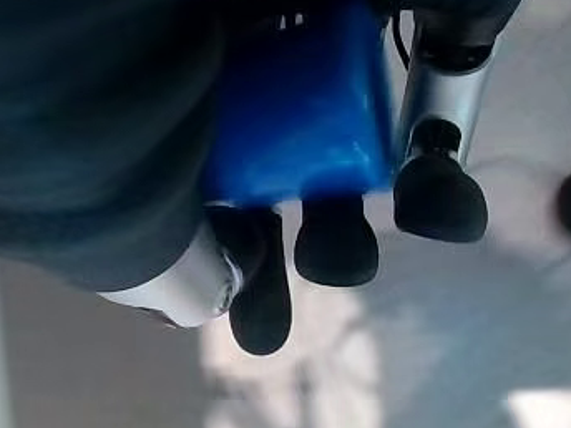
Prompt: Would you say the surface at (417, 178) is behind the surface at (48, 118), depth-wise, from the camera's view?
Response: yes

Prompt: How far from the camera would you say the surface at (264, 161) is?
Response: 0.104 m

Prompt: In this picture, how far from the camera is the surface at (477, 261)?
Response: 0.396 m

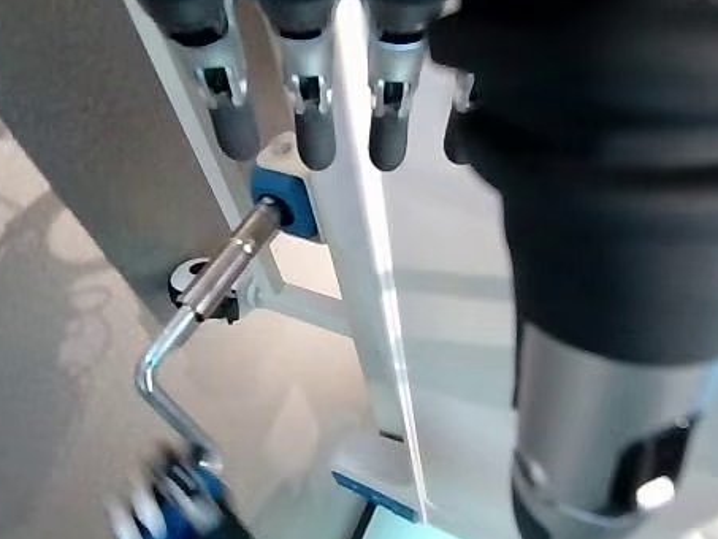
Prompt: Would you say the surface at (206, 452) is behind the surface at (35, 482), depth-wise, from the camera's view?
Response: no

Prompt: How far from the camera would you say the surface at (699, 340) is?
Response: 0.060 m

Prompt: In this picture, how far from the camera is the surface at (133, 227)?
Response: 0.625 m

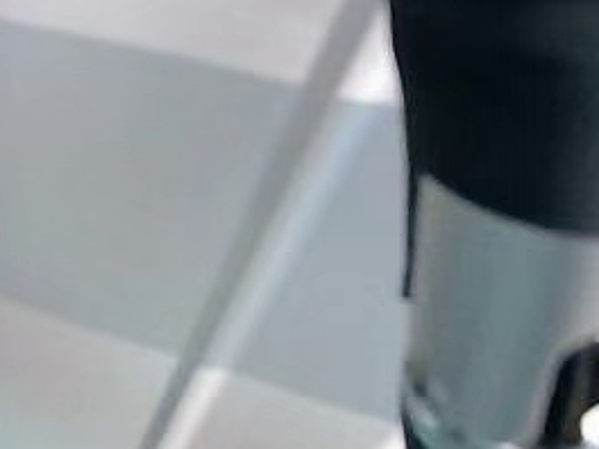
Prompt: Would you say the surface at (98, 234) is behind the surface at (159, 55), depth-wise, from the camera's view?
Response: yes

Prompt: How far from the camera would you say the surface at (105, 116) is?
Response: 0.202 m

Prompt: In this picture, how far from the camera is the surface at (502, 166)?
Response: 0.067 m

